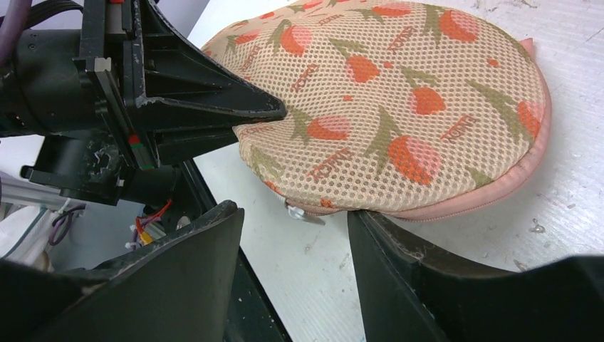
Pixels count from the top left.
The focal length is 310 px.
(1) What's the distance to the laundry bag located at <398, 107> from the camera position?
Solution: 16.5 centimeters
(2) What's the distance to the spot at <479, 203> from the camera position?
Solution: 13.7 centimeters
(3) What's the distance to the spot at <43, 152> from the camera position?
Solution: 30.8 centimeters
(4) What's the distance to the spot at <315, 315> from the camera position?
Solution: 24.0 centimeters
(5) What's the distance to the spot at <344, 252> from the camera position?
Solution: 24.0 centimeters
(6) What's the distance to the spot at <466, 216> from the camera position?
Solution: 19.3 centimeters
